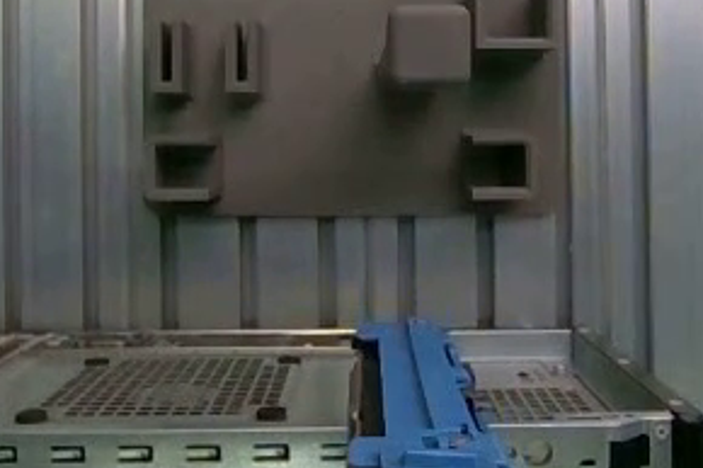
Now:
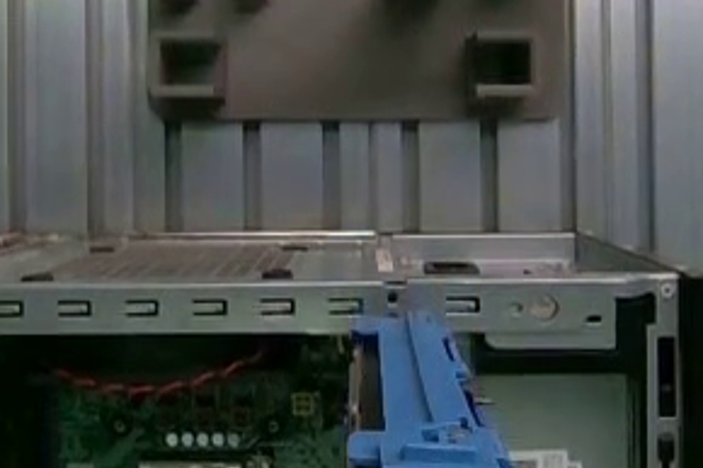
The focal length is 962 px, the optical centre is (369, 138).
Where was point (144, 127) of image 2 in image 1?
[139, 221]
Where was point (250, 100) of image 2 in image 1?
[246, 198]
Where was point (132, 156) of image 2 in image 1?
[127, 251]
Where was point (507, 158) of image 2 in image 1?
[504, 252]
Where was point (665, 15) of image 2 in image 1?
[661, 109]
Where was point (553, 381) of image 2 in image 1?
out of view
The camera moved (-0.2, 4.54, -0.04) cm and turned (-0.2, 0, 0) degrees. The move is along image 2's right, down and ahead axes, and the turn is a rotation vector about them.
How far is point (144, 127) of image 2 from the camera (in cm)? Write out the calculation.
In image 1: (139, 221)
Lens distortion: small
With the camera's turn undone = (139, 221) rotated by (0.2, 0, 0) degrees = (139, 218)
Disparity in y = 218 - 127 = 91 px
Pixels from centre = 218 - 138 = 80 px
Depth = (focal length * move down - pixels from centre * move ahead) / disparity = (962 * 4.54 - 80 * (-0.04)) / 91 = (4367.48 - (-3.2)) / 91 = 4370.68 / 91 = 48.0 cm
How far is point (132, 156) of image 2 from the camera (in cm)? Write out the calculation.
In image 1: (127, 251)
Lens distortion: small
With the camera's turn undone = (127, 251) rotated by (0.2, 0, 0) degrees = (127, 248)
Disparity in y = 248 - 156 = 92 px
Pixels from centre = 248 - 138 = 110 px
Depth = (focal length * move down - pixels from centre * move ahead) / disparity = (962 * 4.54 - 110 * (-0.04)) / 92 = (4367.48 - (-4.4)) / 92 = 4371.88 / 92 = 47.5 cm
